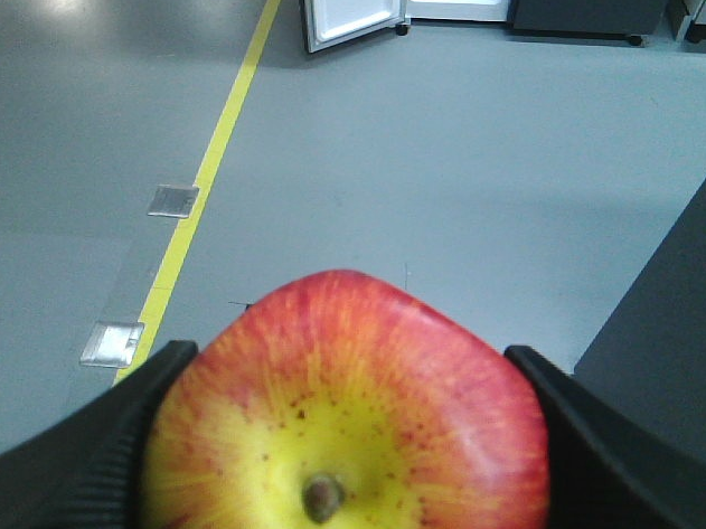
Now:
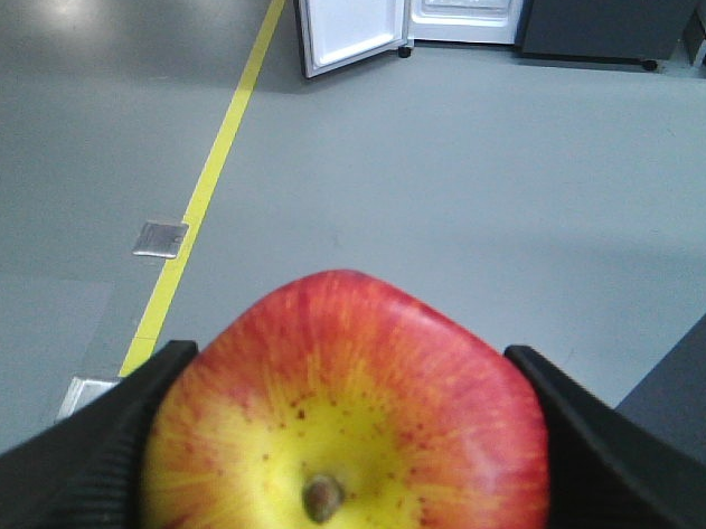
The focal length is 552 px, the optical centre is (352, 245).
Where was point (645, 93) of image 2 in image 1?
[630, 66]
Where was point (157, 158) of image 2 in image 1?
[167, 128]
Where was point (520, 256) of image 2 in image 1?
[513, 213]
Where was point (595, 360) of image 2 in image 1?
[582, 303]
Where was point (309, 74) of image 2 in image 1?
[311, 49]
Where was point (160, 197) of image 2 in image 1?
[172, 163]
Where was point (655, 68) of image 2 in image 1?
[639, 43]
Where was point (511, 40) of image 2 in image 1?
[503, 18]
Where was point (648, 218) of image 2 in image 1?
[632, 178]
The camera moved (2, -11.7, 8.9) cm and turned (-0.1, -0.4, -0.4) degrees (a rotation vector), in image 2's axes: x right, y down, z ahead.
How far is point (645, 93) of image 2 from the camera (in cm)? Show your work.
Match in image 1: (630, 66)
Lens distortion: small
With the camera's turn undone = (630, 66) rotated by (0.1, 0.4, 0.4) degrees = (636, 66)
Parallax in y = 66 - 93 = -27 px
Pixels from centre = 66 - 245 = -179 px
Depth = (focal length * move down - pixels from centre * move ahead) / parallax = (552 * (-11.7) - (-179) * 8.9) / (-27) = (-6458.4 - (-1593.1)) / (-27) = -4865.3 / (-27) = 180.2 cm
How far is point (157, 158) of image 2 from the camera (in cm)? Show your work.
Match in image 1: (167, 128)
Lens distortion: small
With the camera's turn undone = (167, 128) rotated by (0.1, 0.4, 0.4) degrees = (172, 126)
Parallax in y = 126 - 158 = -32 px
Pixels from centre = 126 - 245 = -119 px
Depth = (focal length * move down - pixels from centre * move ahead) / parallax = (552 * (-11.7) - (-119) * 8.9) / (-32) = (-6458.4 - (-1059.1)) / (-32) = -5399.3 / (-32) = 168.7 cm
